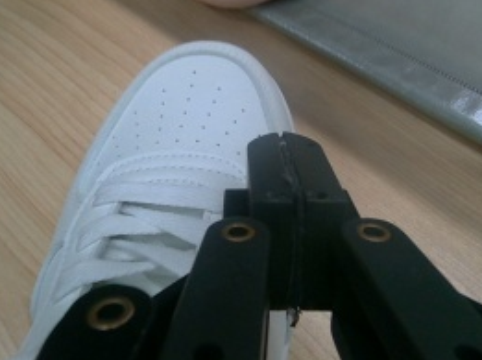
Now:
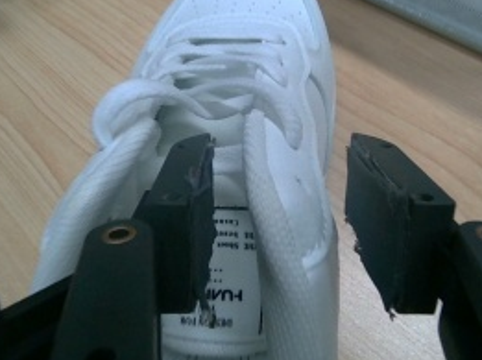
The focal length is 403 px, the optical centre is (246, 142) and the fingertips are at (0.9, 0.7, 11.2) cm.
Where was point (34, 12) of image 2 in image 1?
out of view
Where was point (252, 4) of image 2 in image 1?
[201, 128]
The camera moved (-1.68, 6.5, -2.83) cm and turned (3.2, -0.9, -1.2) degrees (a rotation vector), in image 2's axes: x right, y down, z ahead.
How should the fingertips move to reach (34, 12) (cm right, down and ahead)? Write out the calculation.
Match in image 1: out of view, so can't triangulate
Estimated depth ≈ 29.0 cm
Right of the camera ≈ -15.4 cm
Down from the camera ≈ -9.5 cm
Offset = (right, down, depth) - fingertips = (-15.4, -9.5, 29.0) - (0.9, 0.7, 11.2) = (-16.3, -10.2, 17.8) cm
Between the fingers? no
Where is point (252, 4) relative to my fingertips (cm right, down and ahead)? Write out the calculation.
Match in image 1: (201, 128)
Lens distortion: small
Corrected for the turn = (201, 128) rotated by (-3.2, 0.9, 1.2) degrees = (207, 150)
Shift in y = 150 - 4 = 146 px
Pixels from centre = 150 - 142 = 8 px
Depth = (focal length · move down - pixels from centre · move ahead) / shift = (403 · 6.5 - 8 · (-2.83)) / 146 = (2619.5 - (-22.64)) / 146 = 2642.14 / 146 = 18.1 cm
Right of the camera = (x - centre x) · depth / focal length = (252 - 246) · 18.1 / 403 = 0.3 cm
Down from the camera = (y - centre y) · depth / focal length = (4 - 142) · 18.1 / 403 = -6.2 cm
Offset = (right, down, depth) - fingertips = (0.3, -6.2, 18.1) - (0.9, 0.7, 11.2) = (-0.6, -6.9, 6.9) cm
Between the fingers? no
